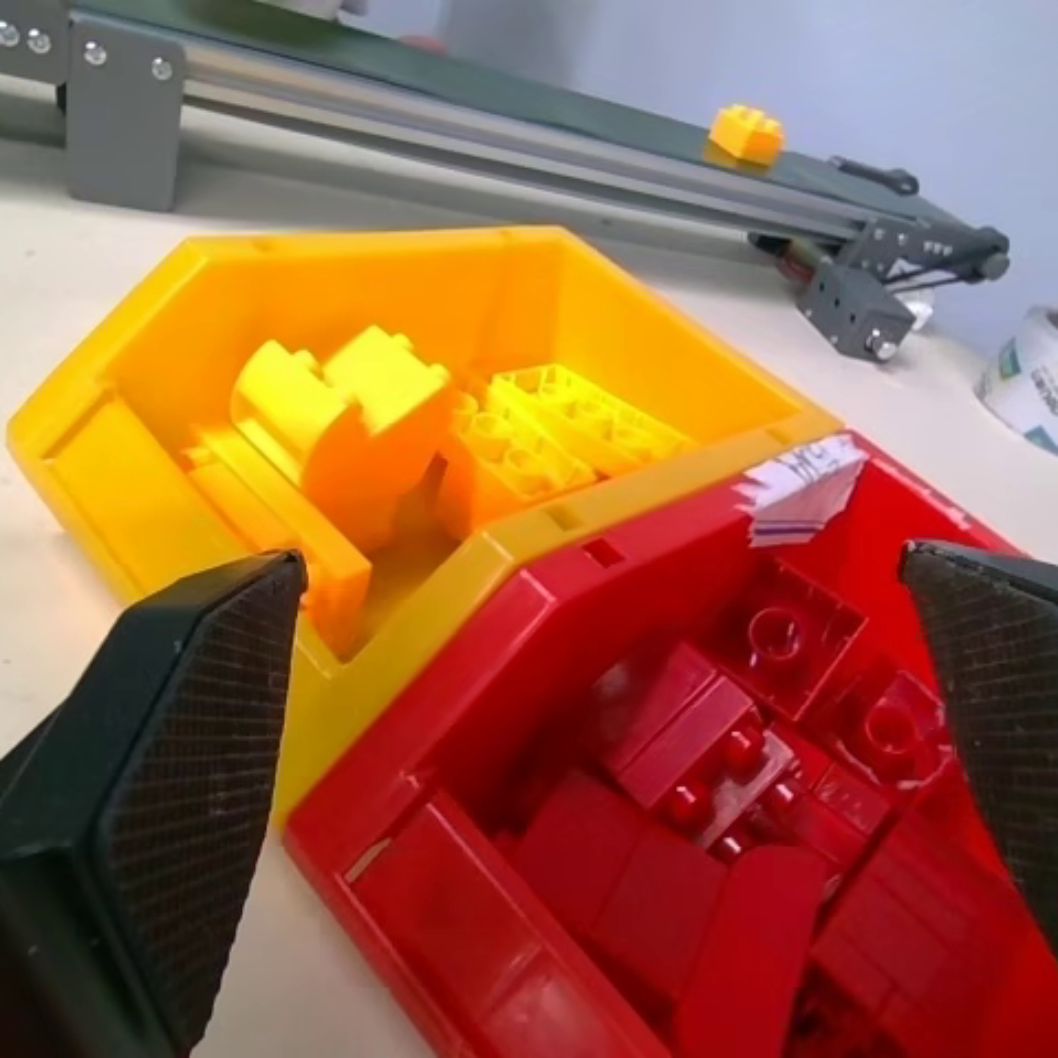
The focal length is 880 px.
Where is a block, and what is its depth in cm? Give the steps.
Location: (754, 137)
Edge pixels: (714, 123), (783, 146)
Span in the image = √((783 - 714)² + (146 - 123)²) = 73 px
Real span ≈ 4.5 cm
Depth = focal length × real span / span in the image = 880 × 4.5 / 73 = 54.2 cm
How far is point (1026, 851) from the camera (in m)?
0.079
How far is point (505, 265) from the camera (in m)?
0.270
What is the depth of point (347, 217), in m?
0.410
